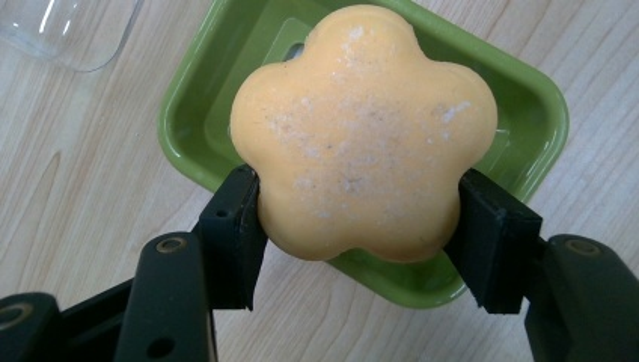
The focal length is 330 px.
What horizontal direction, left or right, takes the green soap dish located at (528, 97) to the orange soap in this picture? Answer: Left
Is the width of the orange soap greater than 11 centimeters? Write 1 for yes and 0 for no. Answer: 0
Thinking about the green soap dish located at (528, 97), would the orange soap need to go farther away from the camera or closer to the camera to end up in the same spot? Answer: Farther
